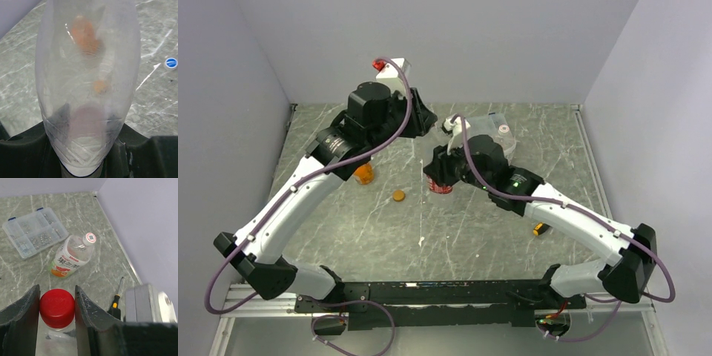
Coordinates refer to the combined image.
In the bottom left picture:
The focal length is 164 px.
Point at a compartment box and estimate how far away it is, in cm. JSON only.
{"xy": [33, 231], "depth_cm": 55.6}
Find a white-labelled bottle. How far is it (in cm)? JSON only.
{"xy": [71, 255], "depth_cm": 43.3}
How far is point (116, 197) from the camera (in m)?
0.777
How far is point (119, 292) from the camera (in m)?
0.675
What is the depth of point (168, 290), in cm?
69.9
